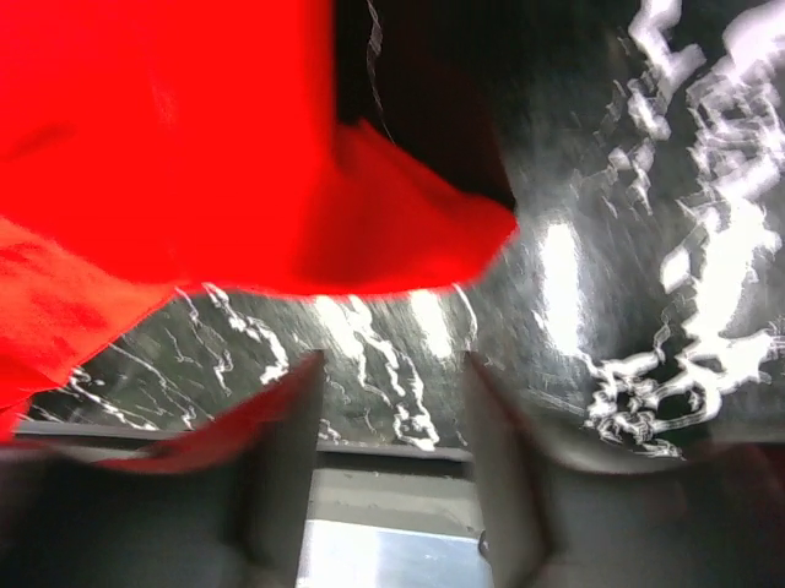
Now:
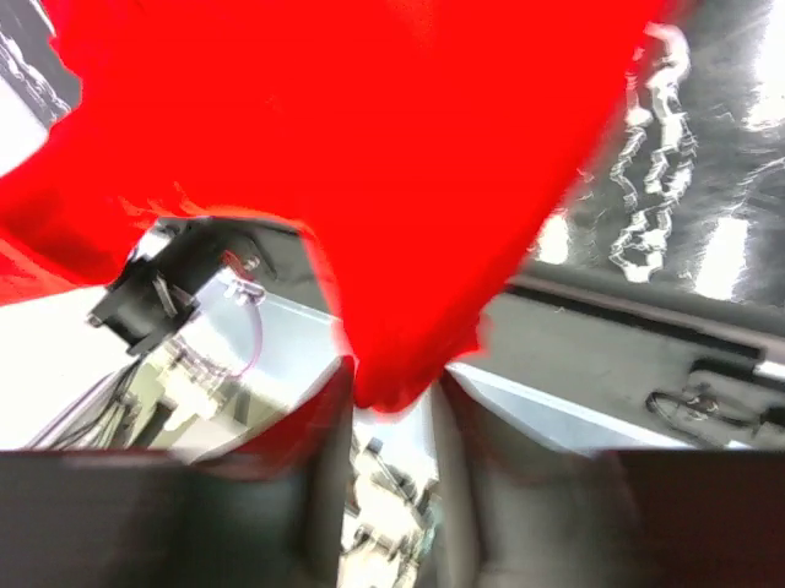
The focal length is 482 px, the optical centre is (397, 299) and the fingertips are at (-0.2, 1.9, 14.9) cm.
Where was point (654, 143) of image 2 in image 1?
[380, 361]
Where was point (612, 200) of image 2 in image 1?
[372, 401]
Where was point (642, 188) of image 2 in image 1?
[389, 391]
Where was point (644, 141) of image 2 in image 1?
[369, 361]
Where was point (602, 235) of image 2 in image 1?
[378, 424]
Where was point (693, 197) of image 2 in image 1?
[434, 394]
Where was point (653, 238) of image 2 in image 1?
[422, 421]
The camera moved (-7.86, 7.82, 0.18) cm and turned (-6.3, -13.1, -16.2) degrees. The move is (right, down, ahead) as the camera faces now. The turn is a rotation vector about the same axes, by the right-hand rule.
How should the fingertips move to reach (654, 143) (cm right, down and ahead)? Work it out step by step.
Match in image 1: (380, 361)
Lens distortion: small
Corrected for the turn = (380, 361) rotated by (6.3, 13.1, 16.2) degrees = (480, 317)
Disparity in x = 480 - 654 = -174 px
Pixels from centre = 480 - 397 = 83 px
Depth = (focal length * move right - pixels from centre * move ahead) / disparity = (482 * (-7.86) - 83 * 0.18) / (-174) = (-3788.52 - 14.94) / (-174) = -3803.46 / (-174) = 21.9 cm
Right of the camera: about 11.9 cm
Down from the camera: about -7.1 cm
Offset = (right, down, depth) - fingertips = (11.9, -7.1, 21.9) - (-0.2, 1.9, 14.9) = (12.1, -9.0, 7.0) cm
Between the fingers? no
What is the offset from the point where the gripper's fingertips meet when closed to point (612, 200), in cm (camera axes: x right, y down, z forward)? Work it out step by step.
Match in image 1: (372, 401)
Lens distortion: small
Corrected for the turn = (372, 401) rotated by (6.3, 13.1, 16.2) degrees = (461, 352)
Disparity in y = 352 - 200 = 152 px
Pixels from centre = 352 - 299 = 53 px
Depth = (focal length * move down - pixels from centre * move ahead) / disparity = (482 * 7.82 - 53 * 0.18) / 152 = (3769.24 - 9.54) / 152 = 3759.7 / 152 = 24.7 cm
Right of the camera = (x - centre x) * depth / focal length = (612 - 397) * 24.7 / 482 = 11.0 cm
Down from the camera = (y - centre y) * depth / focal length = (200 - 299) * 24.7 / 482 = -5.1 cm
Offset = (right, down, depth) - fingertips = (11.0, -5.1, 24.7) - (-0.2, 1.9, 14.9) = (11.2, -7.0, 9.8) cm
Between the fingers? no
